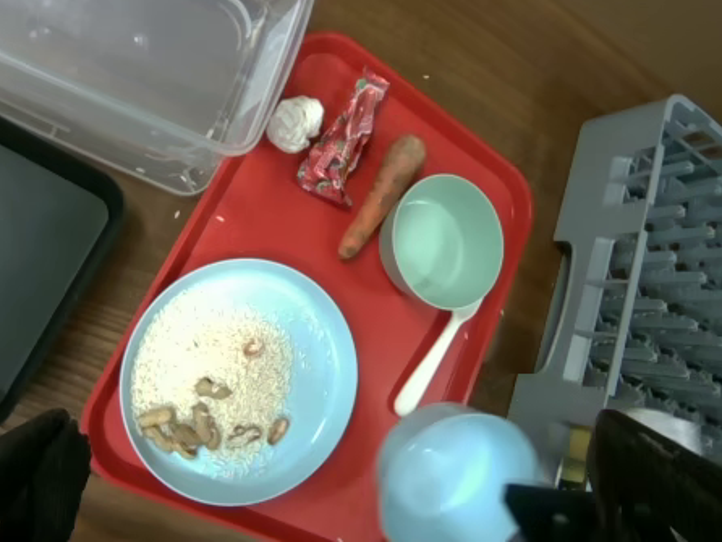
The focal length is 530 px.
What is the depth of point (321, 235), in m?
0.458
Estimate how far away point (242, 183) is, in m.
0.432
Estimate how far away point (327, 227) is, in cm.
46.2
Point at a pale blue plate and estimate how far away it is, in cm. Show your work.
Position in the image: (259, 283)
Edge pixels: (150, 470), (326, 294)
Apparent size = sqrt((326 - 150)**2 + (470 - 294)**2) = 249 px
Physical size ~ 18.3 cm
Depth = focal length * physical size / apparent size = 530 * 18.3 / 249 = 39.0 cm
